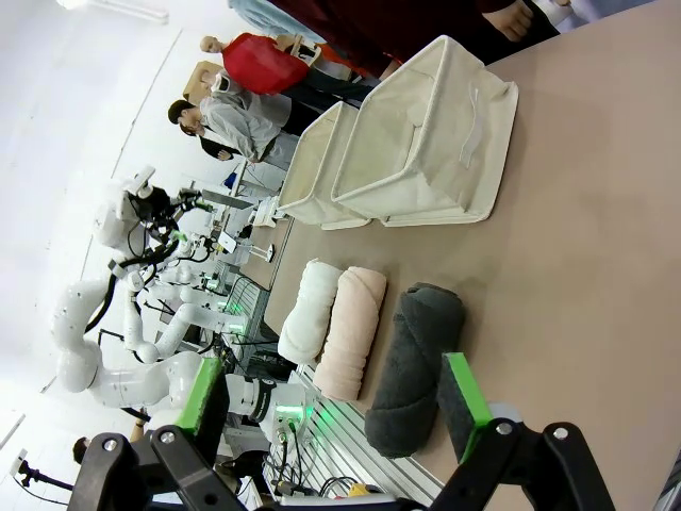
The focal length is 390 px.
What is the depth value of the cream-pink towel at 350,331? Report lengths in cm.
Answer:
59.3
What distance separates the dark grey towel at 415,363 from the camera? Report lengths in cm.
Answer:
41.7
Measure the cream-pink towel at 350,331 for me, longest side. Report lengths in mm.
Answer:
212
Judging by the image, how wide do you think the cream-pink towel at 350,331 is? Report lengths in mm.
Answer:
70
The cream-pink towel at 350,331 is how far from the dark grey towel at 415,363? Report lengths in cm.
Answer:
18.9
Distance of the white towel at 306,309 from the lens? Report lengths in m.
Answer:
0.757
